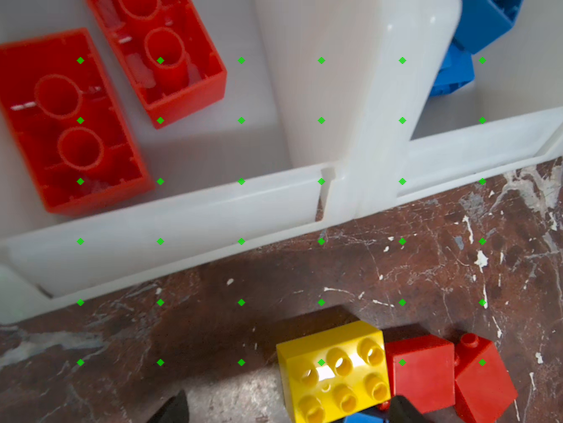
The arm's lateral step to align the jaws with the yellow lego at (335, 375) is 2.3 centimetres to the right.
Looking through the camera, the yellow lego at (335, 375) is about 12.6 centimetres away.
